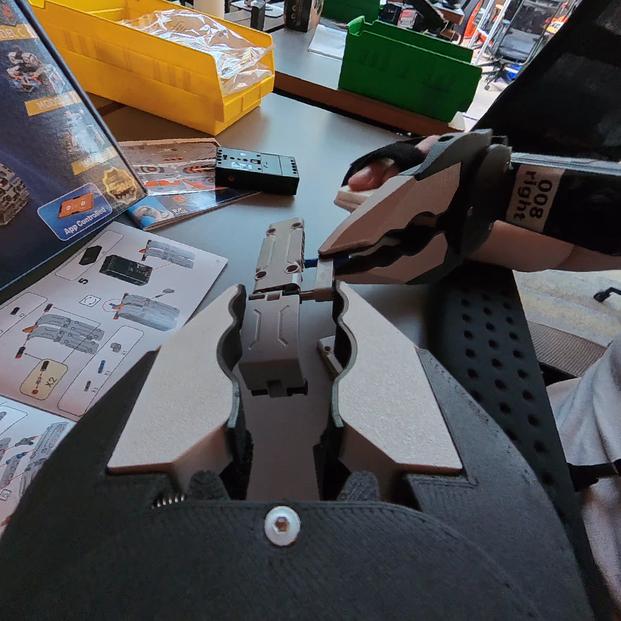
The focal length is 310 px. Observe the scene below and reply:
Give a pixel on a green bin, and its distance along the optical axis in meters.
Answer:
[408, 68], 0.646 meters

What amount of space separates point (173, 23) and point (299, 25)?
0.716 metres

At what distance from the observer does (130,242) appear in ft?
0.944

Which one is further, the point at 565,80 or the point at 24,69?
the point at 565,80

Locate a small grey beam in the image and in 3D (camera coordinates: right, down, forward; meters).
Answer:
(323, 278), at (0.005, -0.015, 0.145)

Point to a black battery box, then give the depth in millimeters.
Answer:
(257, 174), 380 millimeters

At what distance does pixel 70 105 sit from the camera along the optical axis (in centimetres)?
23.2

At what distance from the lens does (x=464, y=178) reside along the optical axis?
19.6 centimetres

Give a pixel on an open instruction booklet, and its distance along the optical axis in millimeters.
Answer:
(85, 323), 219 millimeters

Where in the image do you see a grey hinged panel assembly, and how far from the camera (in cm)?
(276, 304), 13.2 cm

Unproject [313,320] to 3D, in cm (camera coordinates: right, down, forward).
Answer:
(0.1, 1.0, 28.5)

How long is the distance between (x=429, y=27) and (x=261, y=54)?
56.5 centimetres

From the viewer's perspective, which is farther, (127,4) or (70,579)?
(127,4)

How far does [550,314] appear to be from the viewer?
5.112 ft

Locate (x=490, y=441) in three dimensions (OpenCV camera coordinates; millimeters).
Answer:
(39, 29, 69)

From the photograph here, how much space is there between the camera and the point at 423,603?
0.043 meters

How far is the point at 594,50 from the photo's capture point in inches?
26.53

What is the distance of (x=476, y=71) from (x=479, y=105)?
11.150 feet

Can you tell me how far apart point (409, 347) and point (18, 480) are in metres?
0.202

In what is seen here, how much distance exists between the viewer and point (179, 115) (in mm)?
454

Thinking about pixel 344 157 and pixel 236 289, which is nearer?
pixel 236 289

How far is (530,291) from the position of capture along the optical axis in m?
1.646

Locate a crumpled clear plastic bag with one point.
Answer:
[203,40]
